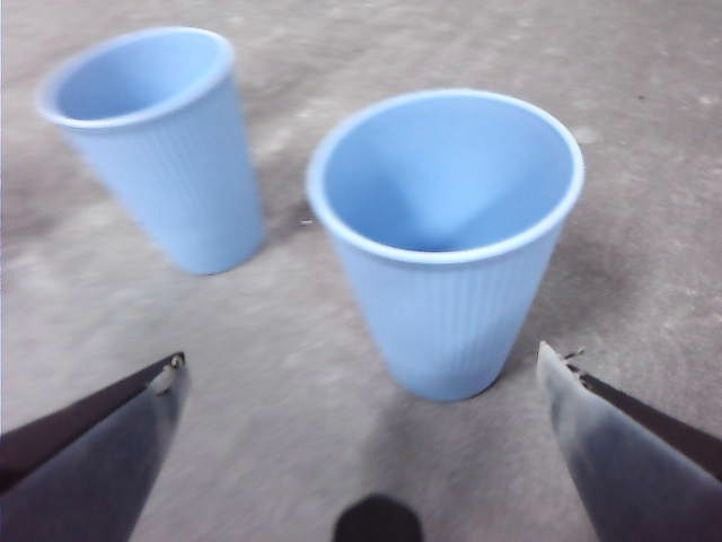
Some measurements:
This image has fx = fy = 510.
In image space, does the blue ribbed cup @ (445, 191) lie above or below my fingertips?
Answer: In the camera image, the blue ribbed cup @ (445, 191) is above the fingertips.
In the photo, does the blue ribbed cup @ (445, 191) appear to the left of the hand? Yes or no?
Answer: No
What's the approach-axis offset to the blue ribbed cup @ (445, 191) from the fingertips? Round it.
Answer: 9 cm from the fingertips.
